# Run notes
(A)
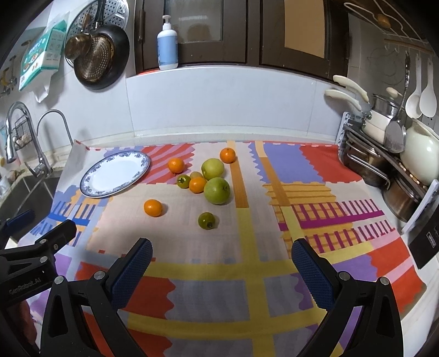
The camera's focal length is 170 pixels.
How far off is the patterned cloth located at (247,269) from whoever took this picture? 217 millimeters
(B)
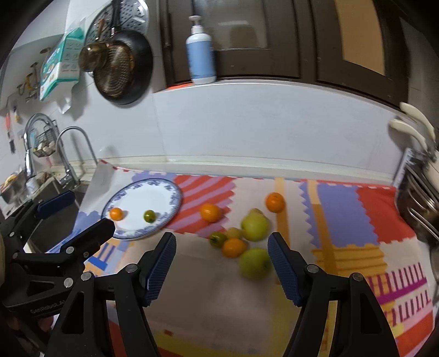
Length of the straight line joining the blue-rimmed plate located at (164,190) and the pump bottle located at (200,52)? 349 millimeters
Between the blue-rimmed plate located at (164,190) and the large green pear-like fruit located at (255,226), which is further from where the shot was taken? The blue-rimmed plate
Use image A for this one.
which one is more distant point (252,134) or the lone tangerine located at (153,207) Point (252,134)
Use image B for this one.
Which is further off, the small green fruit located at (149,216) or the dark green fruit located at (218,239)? The small green fruit
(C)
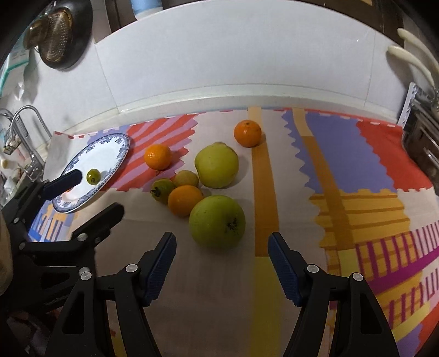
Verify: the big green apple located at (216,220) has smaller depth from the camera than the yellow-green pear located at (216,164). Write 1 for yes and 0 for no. 1
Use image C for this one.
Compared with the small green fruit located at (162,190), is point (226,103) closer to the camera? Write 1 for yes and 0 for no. 0
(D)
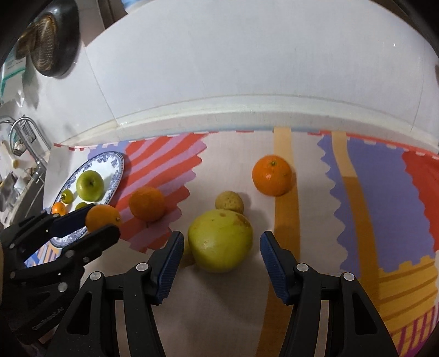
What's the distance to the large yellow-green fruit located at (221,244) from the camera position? 103 millimeters
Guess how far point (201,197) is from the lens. 185 millimeters
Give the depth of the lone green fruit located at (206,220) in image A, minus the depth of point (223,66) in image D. 81 millimeters
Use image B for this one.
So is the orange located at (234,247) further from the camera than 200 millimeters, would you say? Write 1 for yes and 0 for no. 1
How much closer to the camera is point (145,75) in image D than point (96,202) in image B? 223 millimeters
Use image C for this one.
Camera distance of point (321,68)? 217 millimeters
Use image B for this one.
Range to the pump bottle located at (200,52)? 283 millimeters
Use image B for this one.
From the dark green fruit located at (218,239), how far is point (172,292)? 118 millimeters
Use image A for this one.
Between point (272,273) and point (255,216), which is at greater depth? Point (255,216)
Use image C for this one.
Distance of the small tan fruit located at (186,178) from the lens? 189 millimeters
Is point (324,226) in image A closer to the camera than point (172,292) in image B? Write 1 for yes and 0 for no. 0
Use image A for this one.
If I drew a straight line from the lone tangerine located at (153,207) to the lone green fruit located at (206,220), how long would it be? 99 millimeters
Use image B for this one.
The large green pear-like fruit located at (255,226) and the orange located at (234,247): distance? 48 millimeters
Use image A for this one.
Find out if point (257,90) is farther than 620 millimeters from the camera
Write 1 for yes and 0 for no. 0
